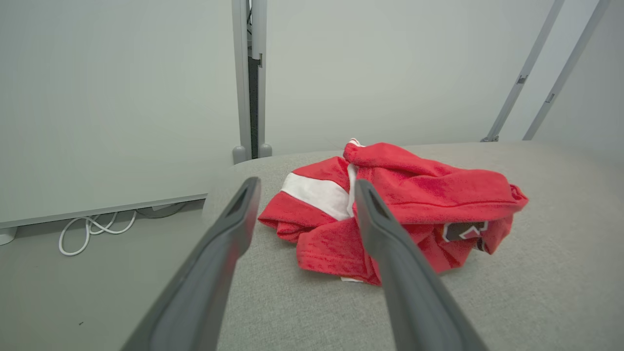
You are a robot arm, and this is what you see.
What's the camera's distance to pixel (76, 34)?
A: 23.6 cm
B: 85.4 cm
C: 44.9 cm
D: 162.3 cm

C

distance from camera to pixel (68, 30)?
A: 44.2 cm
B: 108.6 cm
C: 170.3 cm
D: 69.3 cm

A

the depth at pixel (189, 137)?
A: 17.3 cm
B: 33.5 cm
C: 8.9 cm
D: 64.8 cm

D

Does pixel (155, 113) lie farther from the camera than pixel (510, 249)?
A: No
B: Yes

B

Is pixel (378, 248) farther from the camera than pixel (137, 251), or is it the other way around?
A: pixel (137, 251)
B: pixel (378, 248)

A

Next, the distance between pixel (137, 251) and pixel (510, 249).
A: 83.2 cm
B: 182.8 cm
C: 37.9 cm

A

